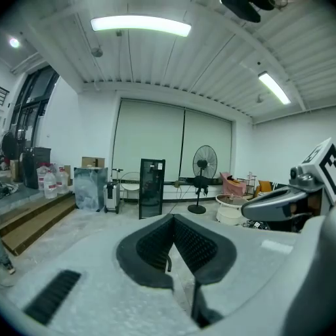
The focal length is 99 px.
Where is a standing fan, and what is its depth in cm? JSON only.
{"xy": [203, 164], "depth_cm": 205.5}
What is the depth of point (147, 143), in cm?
245.8
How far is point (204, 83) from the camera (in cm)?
191.7
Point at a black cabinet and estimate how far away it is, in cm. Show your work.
Pixel: (152, 186)
Edges: (139, 188), (163, 190)
Size in pixels = sqrt((163 - 139)^2 + (190 - 188)^2) = 24 px
Actual size ≈ 38.0 cm
Distance = focal length * actual size / size in pixels = 99 * 38.0 / 24 = 156.8 cm
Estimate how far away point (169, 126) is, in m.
2.576
